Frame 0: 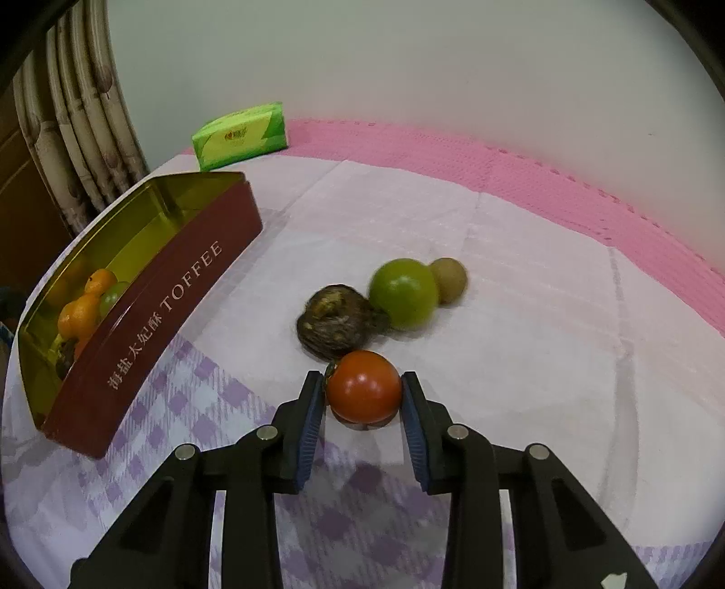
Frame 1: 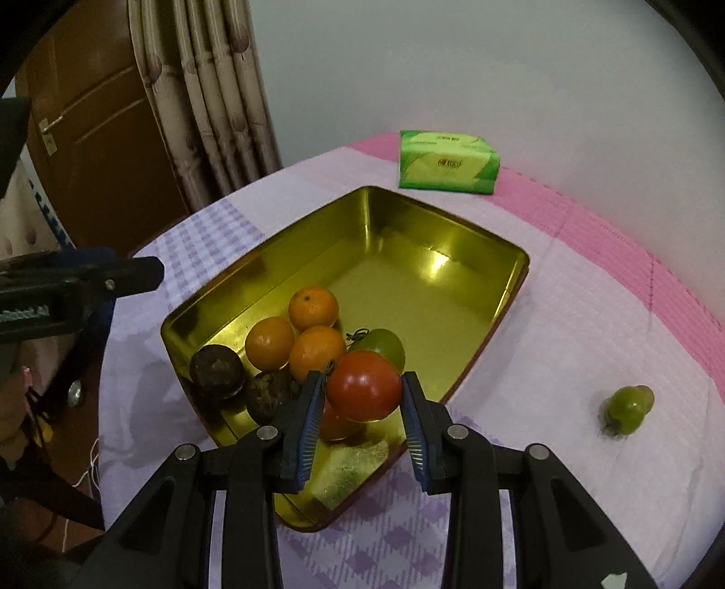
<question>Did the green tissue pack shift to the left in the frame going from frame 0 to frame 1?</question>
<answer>No.</answer>
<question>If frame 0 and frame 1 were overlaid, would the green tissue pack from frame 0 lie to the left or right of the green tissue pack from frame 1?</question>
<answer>Left.</answer>
